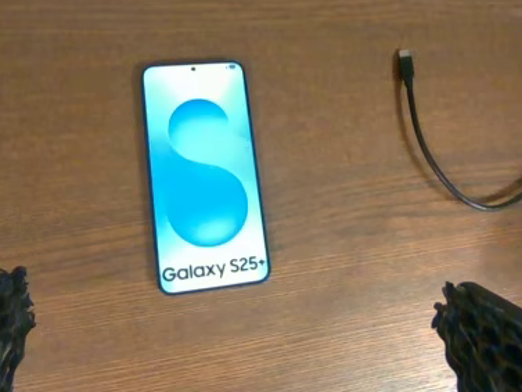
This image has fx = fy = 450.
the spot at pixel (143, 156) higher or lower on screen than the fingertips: Higher.
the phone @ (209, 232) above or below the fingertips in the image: Above.
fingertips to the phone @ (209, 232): 213 mm.
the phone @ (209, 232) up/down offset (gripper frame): 116 mm down.
